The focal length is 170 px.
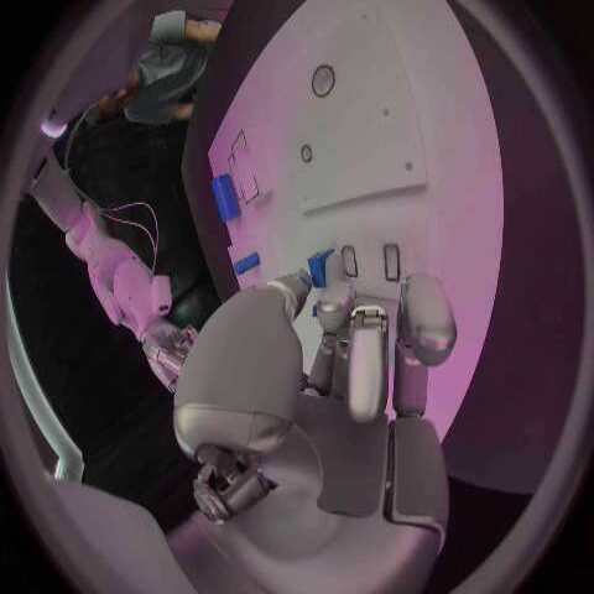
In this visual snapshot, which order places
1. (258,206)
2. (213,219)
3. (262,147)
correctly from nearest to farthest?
(262,147)
(258,206)
(213,219)

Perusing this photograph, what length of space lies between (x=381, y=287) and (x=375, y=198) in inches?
2.19

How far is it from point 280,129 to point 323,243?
0.101 m

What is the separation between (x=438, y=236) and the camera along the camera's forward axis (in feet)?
0.278

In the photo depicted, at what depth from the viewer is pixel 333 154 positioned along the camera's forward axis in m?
0.108

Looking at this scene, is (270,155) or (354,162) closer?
(354,162)

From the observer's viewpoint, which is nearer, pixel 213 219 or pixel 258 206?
pixel 258 206

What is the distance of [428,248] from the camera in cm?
9.3

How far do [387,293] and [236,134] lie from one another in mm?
245

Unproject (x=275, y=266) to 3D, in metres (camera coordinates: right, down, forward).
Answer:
(-0.034, -0.034, 0.229)

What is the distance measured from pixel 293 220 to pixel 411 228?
0.119m

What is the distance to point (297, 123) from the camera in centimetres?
11.5

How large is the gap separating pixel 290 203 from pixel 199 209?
1.355 ft

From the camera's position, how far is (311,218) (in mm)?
157

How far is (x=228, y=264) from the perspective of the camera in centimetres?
40.1

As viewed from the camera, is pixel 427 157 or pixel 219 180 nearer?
pixel 427 157

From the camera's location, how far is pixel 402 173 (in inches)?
3.20

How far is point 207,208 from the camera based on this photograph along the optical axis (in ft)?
1.233

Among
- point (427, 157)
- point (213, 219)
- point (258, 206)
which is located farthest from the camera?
point (213, 219)

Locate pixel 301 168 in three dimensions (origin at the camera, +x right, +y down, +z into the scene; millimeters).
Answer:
(2, -92, 133)

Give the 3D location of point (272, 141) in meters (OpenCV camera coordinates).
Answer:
(-0.028, -0.129, 0.143)

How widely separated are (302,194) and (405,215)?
90 millimetres

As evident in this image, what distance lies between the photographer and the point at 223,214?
0.234 meters
